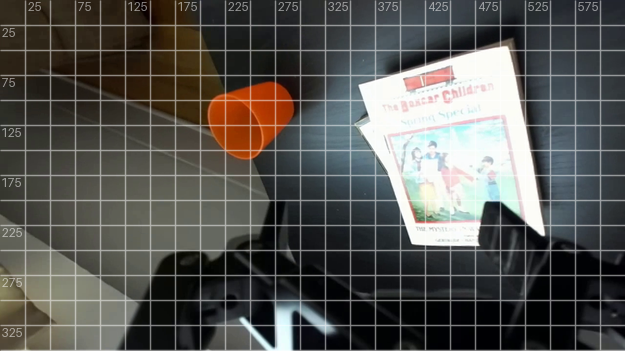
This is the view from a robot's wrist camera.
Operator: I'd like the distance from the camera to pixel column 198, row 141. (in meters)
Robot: 1.169 metres
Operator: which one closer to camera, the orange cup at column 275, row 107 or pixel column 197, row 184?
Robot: the orange cup at column 275, row 107
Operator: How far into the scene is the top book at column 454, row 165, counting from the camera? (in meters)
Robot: 0.359 metres
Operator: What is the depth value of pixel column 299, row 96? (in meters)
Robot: 0.437 metres
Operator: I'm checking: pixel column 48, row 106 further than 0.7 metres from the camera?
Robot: yes
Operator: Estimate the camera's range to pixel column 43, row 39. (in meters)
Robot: 0.898 metres
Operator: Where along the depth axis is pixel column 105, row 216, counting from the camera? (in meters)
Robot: 0.869 metres
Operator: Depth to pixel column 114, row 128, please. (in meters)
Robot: 1.188 metres
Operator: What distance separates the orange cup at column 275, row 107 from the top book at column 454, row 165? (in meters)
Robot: 0.204 metres
